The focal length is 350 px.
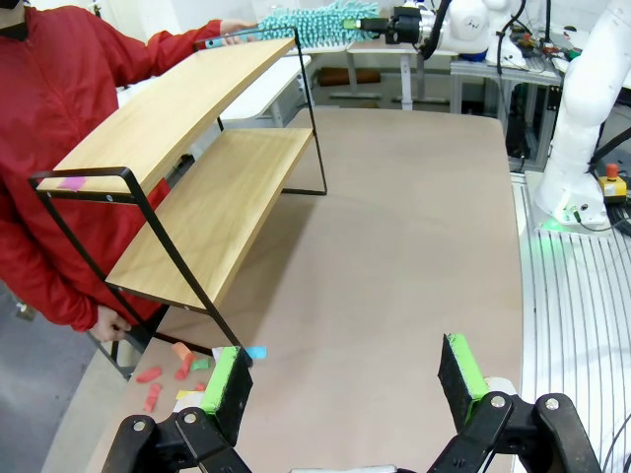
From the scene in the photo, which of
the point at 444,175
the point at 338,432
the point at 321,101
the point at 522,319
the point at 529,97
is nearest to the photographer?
the point at 338,432

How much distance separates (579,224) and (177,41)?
1081mm

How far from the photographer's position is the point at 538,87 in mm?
1867

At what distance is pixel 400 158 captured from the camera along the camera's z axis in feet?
2.667

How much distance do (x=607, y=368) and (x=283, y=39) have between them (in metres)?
0.850

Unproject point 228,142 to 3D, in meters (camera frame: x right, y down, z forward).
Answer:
(-0.185, -0.211, 0.654)

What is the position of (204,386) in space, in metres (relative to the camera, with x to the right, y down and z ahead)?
(-0.184, 0.209, 0.504)

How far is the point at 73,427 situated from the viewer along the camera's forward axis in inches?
51.70

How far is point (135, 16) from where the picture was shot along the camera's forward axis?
1.956 metres

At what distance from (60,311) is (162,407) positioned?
300 millimetres

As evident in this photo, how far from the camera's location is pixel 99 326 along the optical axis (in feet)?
2.088

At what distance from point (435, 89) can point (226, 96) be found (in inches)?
133.10

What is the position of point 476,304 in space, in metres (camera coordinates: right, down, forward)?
(0.242, 0.085, 0.527)

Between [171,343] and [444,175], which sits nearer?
[171,343]

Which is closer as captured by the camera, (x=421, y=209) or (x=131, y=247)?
(x=131, y=247)

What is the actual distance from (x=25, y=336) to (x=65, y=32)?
86.52 inches

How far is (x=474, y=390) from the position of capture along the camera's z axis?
101 mm

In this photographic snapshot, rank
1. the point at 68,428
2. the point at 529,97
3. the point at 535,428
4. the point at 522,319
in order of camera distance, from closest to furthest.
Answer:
the point at 535,428
the point at 522,319
the point at 68,428
the point at 529,97

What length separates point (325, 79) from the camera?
3.055 meters

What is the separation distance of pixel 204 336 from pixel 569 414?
565mm

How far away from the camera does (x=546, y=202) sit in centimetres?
79.3

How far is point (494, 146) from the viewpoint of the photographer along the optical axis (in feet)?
2.647
